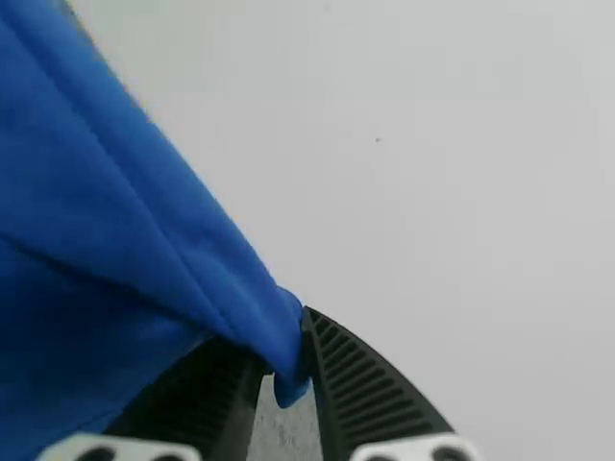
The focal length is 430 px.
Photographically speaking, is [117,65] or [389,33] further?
[117,65]

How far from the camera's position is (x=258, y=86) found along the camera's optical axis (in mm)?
255

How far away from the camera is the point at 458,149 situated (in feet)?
0.832

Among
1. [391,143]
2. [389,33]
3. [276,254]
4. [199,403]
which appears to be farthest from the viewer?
[276,254]

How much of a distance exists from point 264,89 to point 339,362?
0.195 m

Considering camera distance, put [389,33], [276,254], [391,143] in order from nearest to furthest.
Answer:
[389,33], [391,143], [276,254]

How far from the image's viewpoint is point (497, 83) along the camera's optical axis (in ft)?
0.752

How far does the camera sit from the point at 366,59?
0.769ft

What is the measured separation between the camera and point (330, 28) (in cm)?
23.0

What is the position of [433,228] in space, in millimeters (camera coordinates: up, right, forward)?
(2, 75, 279)

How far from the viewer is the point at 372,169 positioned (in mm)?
272

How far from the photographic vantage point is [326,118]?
25.8 cm

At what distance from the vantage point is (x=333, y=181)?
282mm

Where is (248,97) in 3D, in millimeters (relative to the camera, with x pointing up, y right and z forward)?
(80, -41, 260)

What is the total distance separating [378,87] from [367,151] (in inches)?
1.54

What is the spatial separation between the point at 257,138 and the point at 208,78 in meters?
0.045

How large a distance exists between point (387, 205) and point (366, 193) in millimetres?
16

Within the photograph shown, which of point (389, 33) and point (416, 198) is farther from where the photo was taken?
point (416, 198)

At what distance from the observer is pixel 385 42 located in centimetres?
22.9

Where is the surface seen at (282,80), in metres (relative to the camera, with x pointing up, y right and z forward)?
(0.087, -0.020, 0.250)

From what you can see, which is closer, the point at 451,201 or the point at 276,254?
the point at 451,201

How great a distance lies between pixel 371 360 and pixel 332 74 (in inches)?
7.25

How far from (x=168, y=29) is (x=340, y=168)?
0.127 metres
